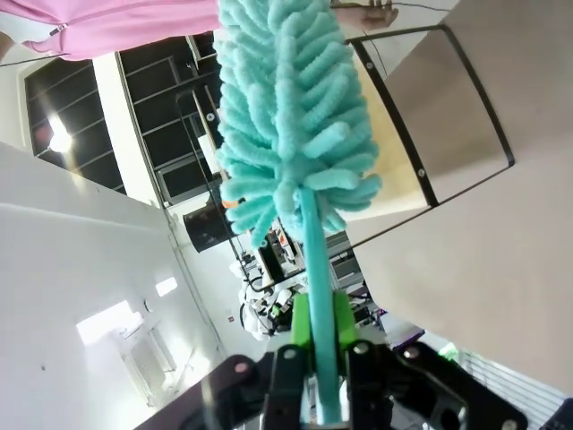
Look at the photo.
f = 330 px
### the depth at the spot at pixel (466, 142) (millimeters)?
Maybe 405 millimeters.

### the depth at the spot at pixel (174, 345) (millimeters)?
Maybe 3996 millimeters.

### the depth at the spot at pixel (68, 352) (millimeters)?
Maybe 1849 millimeters.

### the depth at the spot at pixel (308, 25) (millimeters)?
Maybe 140 millimeters.

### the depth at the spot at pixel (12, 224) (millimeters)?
Maybe 1725 millimeters.

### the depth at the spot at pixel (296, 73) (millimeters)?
Maybe 138 millimeters.

